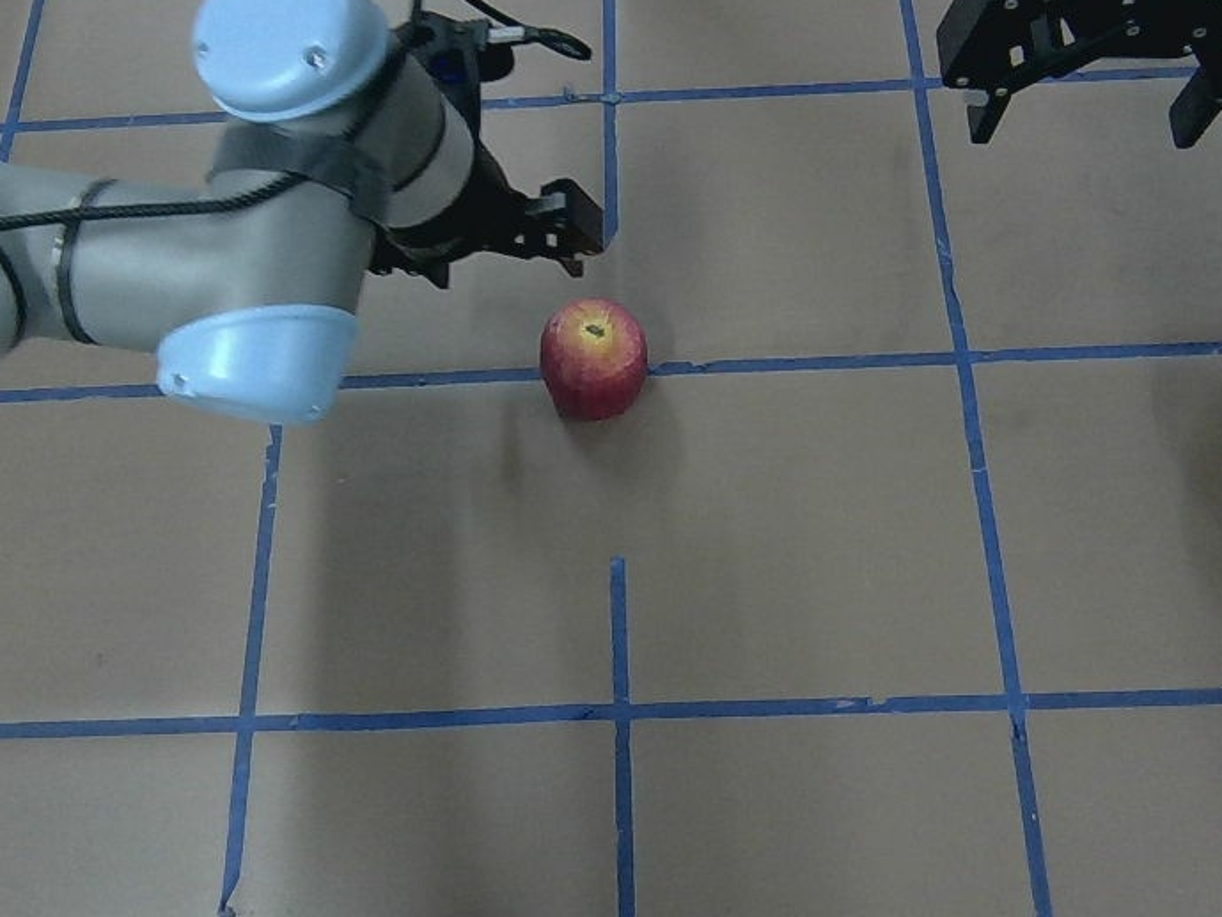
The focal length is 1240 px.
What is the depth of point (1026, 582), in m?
0.805
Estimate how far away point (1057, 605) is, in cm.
79.8
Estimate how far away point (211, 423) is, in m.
0.887
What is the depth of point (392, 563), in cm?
83.3
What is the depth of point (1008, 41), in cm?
52.2
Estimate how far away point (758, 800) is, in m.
0.759
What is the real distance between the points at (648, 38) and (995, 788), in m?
0.616
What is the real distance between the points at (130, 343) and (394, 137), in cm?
14.8
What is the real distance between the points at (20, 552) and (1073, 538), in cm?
71.2
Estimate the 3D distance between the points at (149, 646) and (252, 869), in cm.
16.4
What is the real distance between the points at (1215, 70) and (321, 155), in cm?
36.5
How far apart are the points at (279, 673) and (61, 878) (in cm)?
17.6
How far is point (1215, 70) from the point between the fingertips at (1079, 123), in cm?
7.2
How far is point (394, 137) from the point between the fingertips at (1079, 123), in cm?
31.1
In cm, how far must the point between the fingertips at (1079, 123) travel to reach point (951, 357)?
32.9
